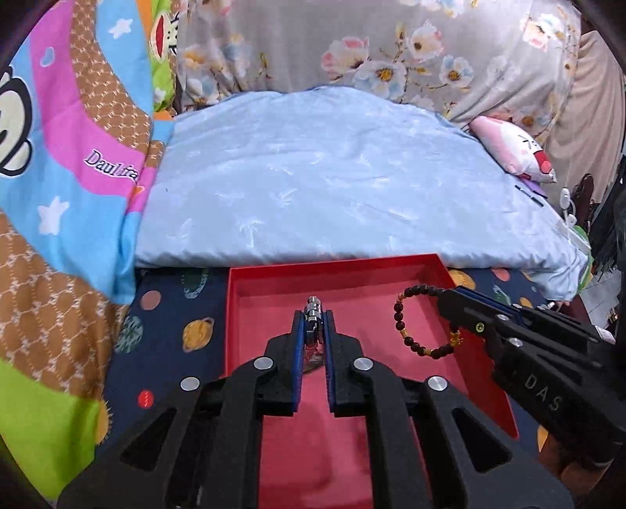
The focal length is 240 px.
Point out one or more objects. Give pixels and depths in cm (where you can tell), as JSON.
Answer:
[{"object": "colourful monkey-print blanket", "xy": [59, 196]}, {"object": "pink plush toy", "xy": [517, 153]}, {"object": "silver metal link bracelet", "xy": [313, 313]}, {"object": "light blue pillow", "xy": [333, 180], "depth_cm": 37.9}, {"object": "red open box", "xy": [485, 372], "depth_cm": 17.4}, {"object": "bead bracelet", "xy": [407, 339]}]

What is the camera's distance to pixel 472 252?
0.991ft

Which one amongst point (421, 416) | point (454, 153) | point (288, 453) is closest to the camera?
point (421, 416)

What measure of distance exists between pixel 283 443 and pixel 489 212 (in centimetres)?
52.0

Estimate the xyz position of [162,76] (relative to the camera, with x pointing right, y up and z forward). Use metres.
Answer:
(-0.451, 0.533, 0.460)

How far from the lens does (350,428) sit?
6.76 inches

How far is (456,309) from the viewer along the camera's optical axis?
12.1 cm

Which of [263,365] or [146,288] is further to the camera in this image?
[146,288]

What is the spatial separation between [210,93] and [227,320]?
0.959m

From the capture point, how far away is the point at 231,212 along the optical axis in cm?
29.9

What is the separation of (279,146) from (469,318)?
1.508ft

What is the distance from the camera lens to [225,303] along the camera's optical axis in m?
0.254

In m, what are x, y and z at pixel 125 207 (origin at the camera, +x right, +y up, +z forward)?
(-0.255, 0.064, 0.249)

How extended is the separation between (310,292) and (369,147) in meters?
0.401

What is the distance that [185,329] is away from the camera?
0.225 metres

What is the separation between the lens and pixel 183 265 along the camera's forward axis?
0.856ft

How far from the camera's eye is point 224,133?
0.496 meters

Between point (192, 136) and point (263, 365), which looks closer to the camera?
point (263, 365)
